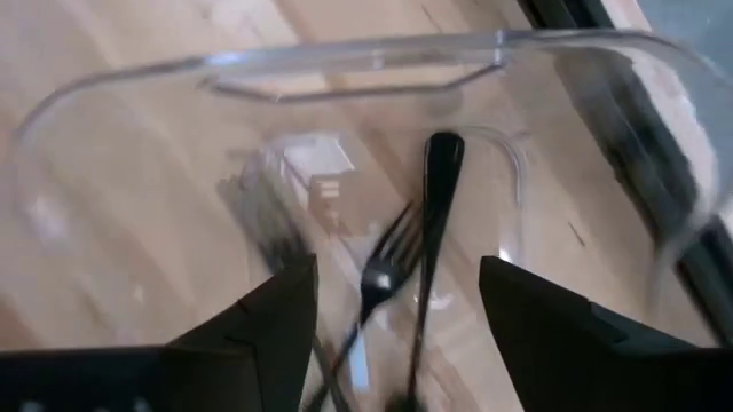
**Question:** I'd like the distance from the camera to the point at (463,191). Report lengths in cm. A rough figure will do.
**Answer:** Around 18cm

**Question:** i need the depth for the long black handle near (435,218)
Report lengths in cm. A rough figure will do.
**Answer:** Around 18cm

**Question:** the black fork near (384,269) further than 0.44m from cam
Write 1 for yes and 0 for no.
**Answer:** 0

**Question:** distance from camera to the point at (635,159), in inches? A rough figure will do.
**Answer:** Around 7in

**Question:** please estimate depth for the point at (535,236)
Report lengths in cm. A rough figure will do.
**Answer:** Around 18cm

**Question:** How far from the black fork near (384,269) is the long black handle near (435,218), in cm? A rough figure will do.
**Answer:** Around 4cm

